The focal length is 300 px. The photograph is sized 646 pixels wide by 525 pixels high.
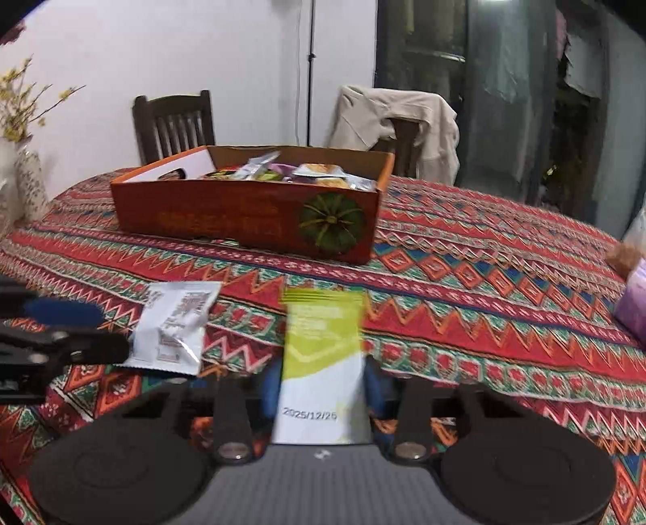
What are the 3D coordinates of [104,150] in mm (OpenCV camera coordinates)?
(-659, -423, 647)

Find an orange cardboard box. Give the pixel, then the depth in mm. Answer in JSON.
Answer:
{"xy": [242, 226], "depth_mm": 276}

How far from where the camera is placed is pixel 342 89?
3.356 feet

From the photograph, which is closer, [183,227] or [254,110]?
[183,227]

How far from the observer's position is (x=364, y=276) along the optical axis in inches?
9.97

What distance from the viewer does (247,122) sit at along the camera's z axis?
4.533 feet

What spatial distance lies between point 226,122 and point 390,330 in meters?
1.408

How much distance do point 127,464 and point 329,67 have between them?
1.960 meters

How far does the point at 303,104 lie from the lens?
1.538 metres

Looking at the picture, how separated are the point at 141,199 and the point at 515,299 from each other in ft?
1.312

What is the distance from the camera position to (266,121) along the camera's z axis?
5.157 feet

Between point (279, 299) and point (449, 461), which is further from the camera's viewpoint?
point (279, 299)

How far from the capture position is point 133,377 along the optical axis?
15.3 centimetres

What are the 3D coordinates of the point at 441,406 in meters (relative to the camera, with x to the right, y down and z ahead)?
(0.036, 0.036, 0.084)

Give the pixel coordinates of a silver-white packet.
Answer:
(174, 323)

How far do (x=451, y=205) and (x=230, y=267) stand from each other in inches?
13.84

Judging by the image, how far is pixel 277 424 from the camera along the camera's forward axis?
4.05 inches

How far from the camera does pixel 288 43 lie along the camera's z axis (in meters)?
1.387

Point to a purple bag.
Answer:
[634, 307]

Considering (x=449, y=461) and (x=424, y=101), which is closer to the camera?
(x=449, y=461)

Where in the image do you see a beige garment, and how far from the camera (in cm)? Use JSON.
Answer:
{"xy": [397, 105], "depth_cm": 98.7}

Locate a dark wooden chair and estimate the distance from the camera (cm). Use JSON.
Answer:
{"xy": [174, 121], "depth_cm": 85.6}
